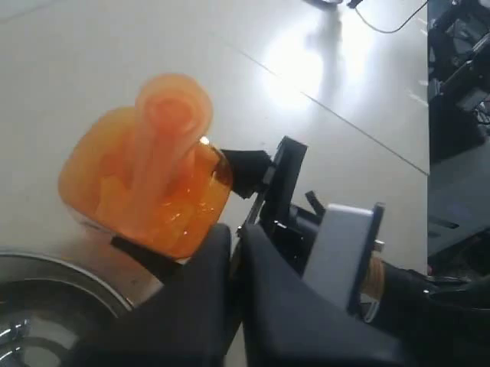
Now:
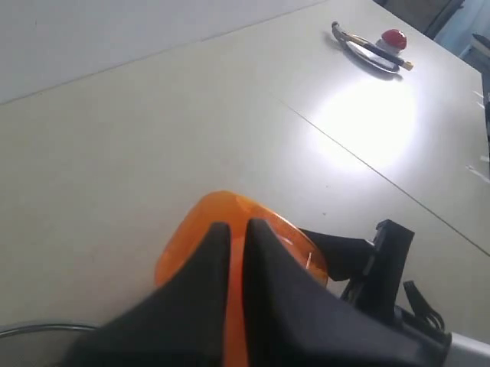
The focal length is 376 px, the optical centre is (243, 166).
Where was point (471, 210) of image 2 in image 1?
[405, 132]
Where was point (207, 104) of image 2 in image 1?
[142, 44]
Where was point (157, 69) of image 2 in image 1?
[85, 9]
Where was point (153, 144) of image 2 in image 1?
[85, 88]
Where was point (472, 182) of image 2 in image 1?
[408, 106]
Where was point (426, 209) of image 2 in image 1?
[362, 134]
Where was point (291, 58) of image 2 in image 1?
out of view
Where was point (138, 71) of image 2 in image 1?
[63, 13]
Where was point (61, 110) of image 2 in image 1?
out of view
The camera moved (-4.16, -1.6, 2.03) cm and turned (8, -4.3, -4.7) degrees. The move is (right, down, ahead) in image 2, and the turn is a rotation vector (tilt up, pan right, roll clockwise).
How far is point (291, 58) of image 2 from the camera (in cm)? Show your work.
Match in image 1: out of view, so can't triangulate
Depth by eye ≈ 84.9 cm
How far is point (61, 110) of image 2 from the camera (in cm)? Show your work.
Match in image 1: out of view, so can't triangulate
Depth by eye ≈ 48.1 cm
